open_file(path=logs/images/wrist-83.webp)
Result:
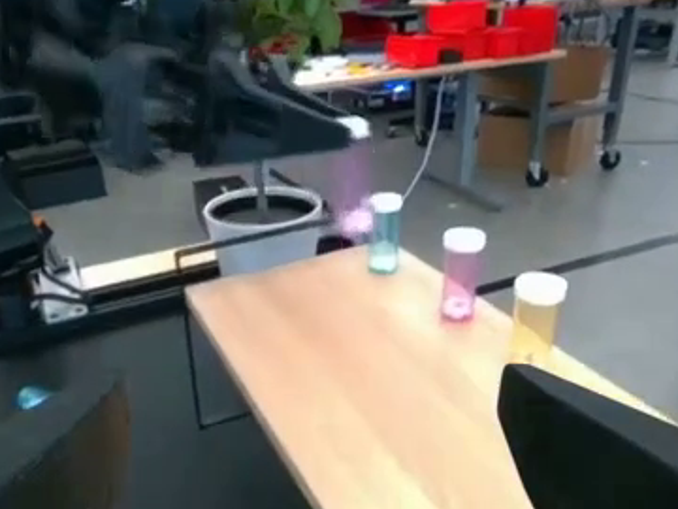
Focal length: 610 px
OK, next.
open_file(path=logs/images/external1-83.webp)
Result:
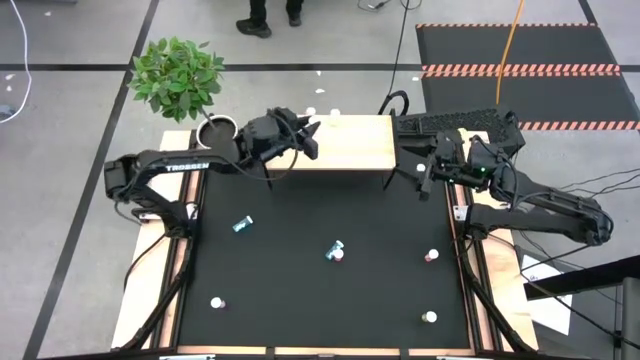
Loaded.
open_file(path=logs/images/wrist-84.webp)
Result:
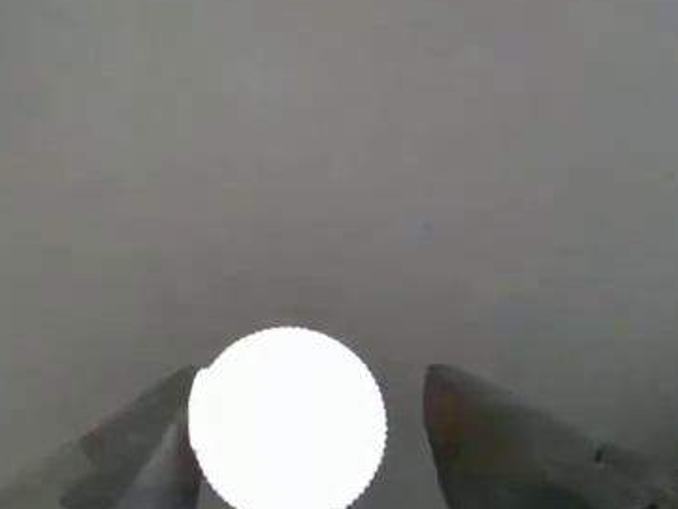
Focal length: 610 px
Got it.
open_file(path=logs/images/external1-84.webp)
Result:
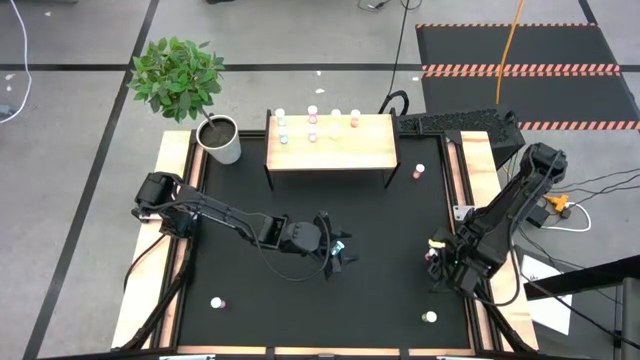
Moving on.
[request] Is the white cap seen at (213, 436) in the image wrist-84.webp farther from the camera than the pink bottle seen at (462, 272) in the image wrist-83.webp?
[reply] No.
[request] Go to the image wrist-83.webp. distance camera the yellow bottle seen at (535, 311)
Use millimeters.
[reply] 343 mm.
